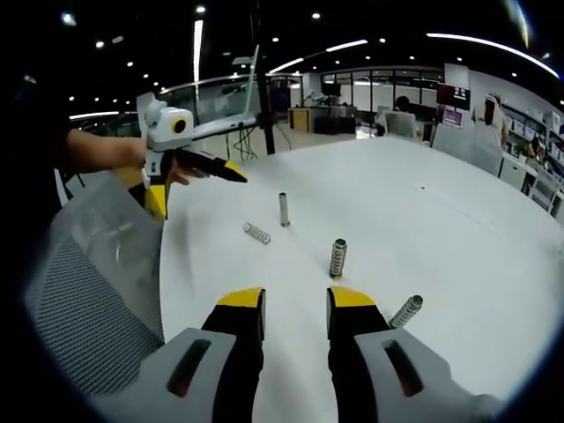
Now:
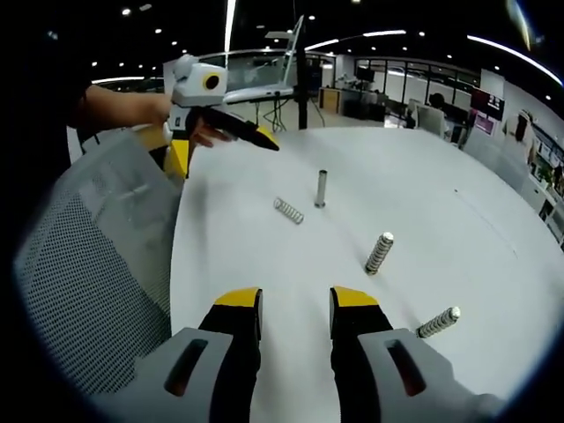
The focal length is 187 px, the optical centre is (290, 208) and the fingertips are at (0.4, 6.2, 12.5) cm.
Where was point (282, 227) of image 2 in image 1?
[252, 248]
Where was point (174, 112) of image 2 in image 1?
[150, 157]
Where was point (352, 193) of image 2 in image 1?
[316, 209]
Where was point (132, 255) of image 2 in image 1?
[125, 289]
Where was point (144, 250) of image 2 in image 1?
[135, 287]
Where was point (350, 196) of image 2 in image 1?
[313, 212]
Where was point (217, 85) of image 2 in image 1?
[184, 128]
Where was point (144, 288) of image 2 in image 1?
[138, 317]
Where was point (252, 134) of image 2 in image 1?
[221, 169]
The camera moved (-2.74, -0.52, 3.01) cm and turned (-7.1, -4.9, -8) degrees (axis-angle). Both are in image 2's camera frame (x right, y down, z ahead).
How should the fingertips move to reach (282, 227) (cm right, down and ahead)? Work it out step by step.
Same point in image 1: (252, 248)
Lens distortion: too large to triangulate
Depth by eye ≈ 25.0 cm
Right of the camera = (x - centre x) · depth / focal length = (282 - 290) · 25.0 / 187 = -1.1 cm
Down from the camera = (y - centre y) · depth / focal length = (227 - 208) · 25.0 / 187 = 2.5 cm
From the fingertips = (right, down, depth) - fingertips = (-1.1, 2.5, 25.0) - (0.4, 6.2, 12.5) = (-1.5, -3.7, 12.5) cm
Between the fingers? no
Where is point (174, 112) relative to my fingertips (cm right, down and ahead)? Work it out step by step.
Same point in image 1: (150, 157)
Lens distortion: too large to triangulate
Depth by eye ≈ 18.4 cm
Right of the camera ≈ -14.9 cm
Down from the camera ≈ -12.4 cm
From the fingertips = (right, down, depth) - fingertips = (-14.9, -12.4, 18.4) - (0.4, 6.2, 12.5) = (-15.3, -18.6, 5.9) cm
Between the fingers? no
